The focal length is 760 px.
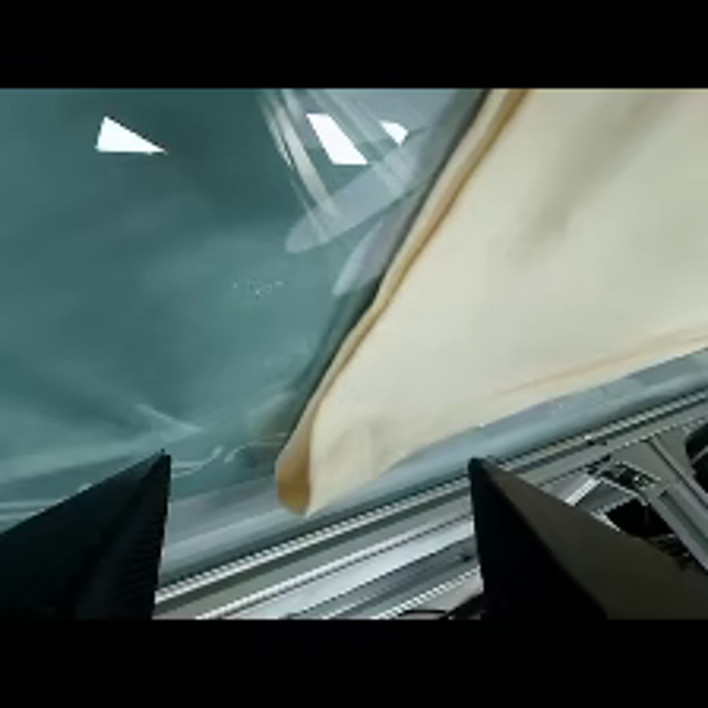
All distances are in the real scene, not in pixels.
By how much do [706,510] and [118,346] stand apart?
0.352 m

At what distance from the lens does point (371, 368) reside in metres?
0.208

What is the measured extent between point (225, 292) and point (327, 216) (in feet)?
0.082

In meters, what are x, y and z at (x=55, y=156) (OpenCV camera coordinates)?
(-0.039, -0.030, 0.107)

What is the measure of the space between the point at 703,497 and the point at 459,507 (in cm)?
15.2

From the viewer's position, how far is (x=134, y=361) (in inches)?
6.02

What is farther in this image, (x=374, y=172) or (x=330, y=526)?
(x=330, y=526)

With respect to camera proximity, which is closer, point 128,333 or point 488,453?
point 128,333

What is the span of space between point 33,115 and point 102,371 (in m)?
0.060

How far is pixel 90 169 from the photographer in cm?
11.2

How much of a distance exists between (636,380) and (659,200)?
173 mm

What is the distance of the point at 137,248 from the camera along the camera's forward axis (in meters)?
0.129

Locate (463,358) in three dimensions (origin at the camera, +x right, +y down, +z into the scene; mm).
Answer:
(41, -2, 237)

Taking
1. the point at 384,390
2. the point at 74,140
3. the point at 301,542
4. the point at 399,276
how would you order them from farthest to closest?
the point at 301,542
the point at 384,390
the point at 399,276
the point at 74,140

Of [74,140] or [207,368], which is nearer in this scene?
[74,140]

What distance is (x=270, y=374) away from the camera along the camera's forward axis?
0.605 ft

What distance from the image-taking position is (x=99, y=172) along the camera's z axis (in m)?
0.113

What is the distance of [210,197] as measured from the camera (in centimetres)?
12.8

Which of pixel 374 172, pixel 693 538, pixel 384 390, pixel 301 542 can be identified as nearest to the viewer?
pixel 374 172

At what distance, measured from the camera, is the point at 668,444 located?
16.60 inches

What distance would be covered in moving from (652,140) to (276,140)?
10.9 centimetres

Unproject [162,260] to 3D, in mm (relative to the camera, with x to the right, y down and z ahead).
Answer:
(-30, -19, 134)

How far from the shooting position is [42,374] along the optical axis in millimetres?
142
